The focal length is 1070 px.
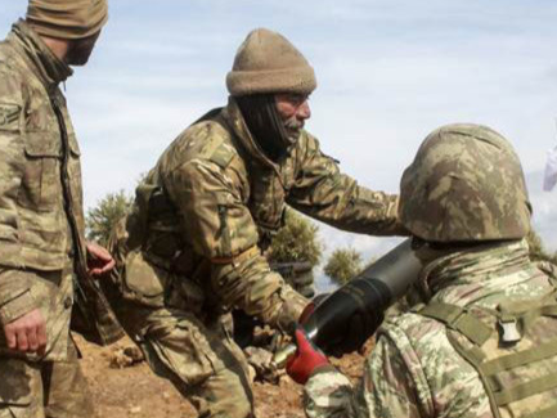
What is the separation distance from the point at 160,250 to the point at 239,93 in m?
0.84

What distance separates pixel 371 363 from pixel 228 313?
2.52 meters

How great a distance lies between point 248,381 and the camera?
514 cm

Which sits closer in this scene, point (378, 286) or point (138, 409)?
point (378, 286)

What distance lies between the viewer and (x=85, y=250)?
4.82 meters

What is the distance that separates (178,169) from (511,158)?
193 centimetres

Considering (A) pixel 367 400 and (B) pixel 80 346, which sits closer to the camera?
(A) pixel 367 400

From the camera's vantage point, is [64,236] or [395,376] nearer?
[395,376]

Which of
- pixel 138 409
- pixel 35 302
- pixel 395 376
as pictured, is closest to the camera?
pixel 395 376

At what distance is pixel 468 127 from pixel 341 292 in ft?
5.23

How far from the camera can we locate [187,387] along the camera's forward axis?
5113mm

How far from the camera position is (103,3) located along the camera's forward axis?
4.74 metres

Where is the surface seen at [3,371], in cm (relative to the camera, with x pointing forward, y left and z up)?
(442, 112, -66)

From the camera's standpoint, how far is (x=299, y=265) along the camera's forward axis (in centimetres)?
1008

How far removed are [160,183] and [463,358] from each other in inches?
93.6

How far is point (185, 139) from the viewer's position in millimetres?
4908

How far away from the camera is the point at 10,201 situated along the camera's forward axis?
4.22 metres

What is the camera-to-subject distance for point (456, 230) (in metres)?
3.10

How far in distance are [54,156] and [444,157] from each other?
1.96 metres

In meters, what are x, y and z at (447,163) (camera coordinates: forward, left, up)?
(3.12, -0.49, 0.13)

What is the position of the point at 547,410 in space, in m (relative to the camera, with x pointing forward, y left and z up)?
(2.96, -0.75, -0.56)

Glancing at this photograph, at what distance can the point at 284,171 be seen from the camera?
17.5 ft

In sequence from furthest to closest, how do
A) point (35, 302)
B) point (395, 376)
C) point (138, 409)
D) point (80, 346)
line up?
point (80, 346), point (138, 409), point (35, 302), point (395, 376)
